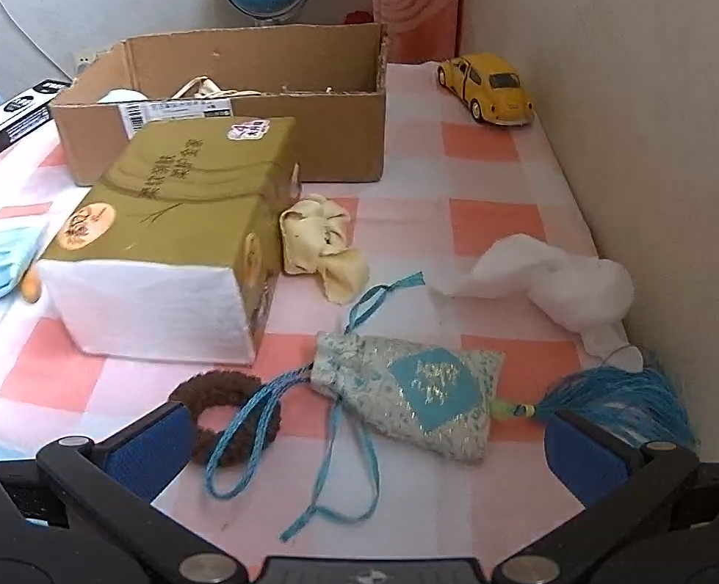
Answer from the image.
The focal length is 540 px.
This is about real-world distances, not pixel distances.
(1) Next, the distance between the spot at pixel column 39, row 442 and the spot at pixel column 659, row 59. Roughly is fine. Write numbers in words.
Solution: Three hundred thirty-six millimetres
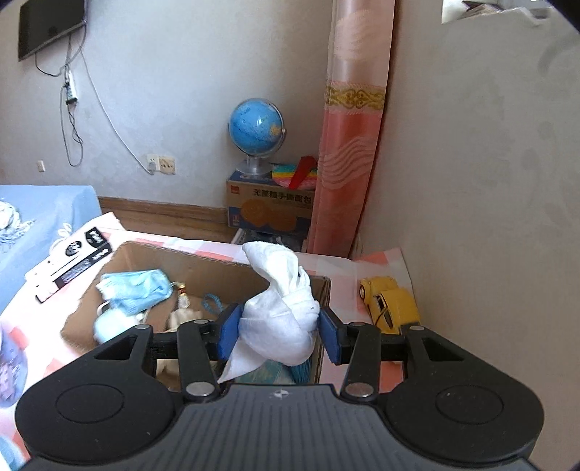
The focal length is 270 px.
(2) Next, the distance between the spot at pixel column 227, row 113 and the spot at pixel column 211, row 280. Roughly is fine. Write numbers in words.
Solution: Nine hundred sixty-four millimetres
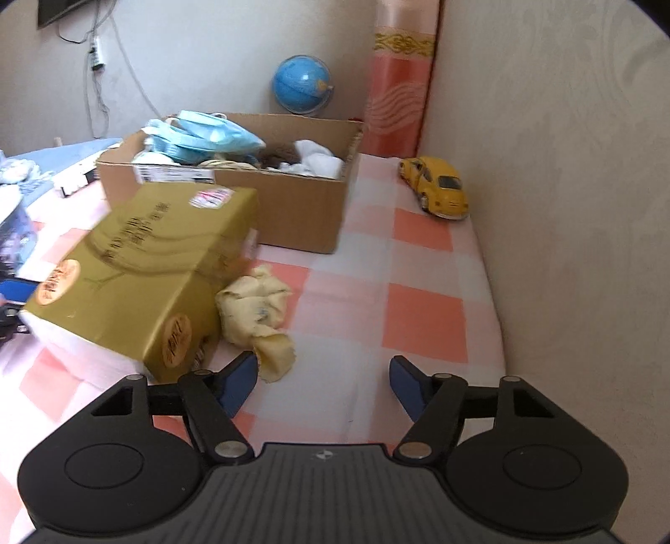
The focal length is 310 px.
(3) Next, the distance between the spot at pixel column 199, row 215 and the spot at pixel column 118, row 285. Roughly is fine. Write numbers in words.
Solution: Sixty millimetres
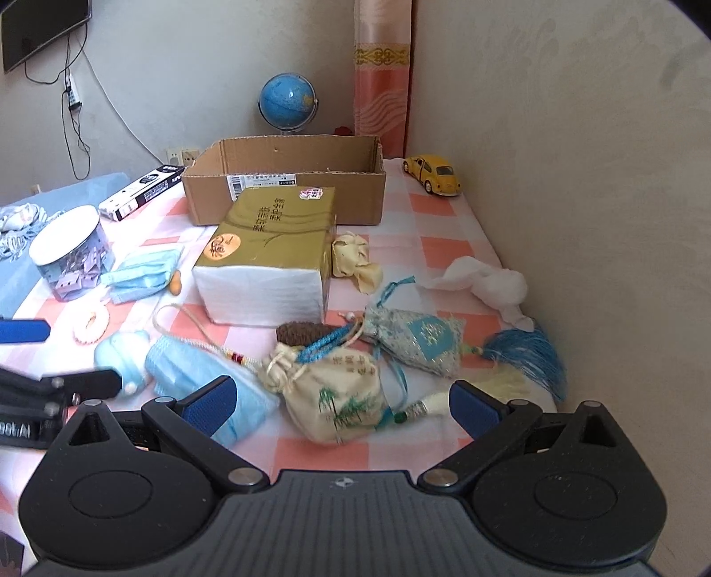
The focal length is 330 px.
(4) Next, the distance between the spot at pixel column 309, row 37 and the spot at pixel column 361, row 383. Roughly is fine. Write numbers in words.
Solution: One thousand two hundred ninety-seven millimetres
